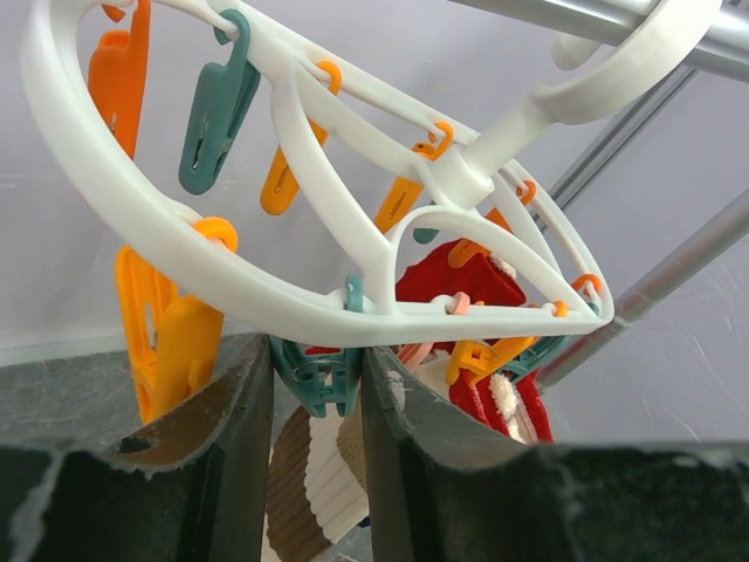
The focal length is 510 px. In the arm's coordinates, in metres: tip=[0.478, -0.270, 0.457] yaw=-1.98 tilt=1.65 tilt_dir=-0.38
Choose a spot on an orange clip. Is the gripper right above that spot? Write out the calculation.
Orange clip: at (280, 190)
Where the gripper would land: (317, 345)
Offset right in the picture ≈ -0.012 m
Offset up in the picture ≈ 0.093 m
Picture right, in the arm's axes = (cos(yaw), sin(yaw)) = (cos(-1.98), sin(-1.98)) = (-0.398, -0.917)
Picture up, in the arm's axes = (-sin(yaw), cos(yaw)) = (0.917, -0.398)
Move = offset right × picture right + offset up × picture up = -0.012 × (-0.398, -0.917) + 0.093 × (0.917, -0.398) = (0.090, -0.026) m
Target = tip + move = (0.478, -0.270) + (0.090, -0.026) = (0.568, -0.296) m
Distance to move = √(0.090² + (-0.026)²) = 0.094 m
Lined up (within 0.02 m)? 0.094 ≥ 0.02, so no
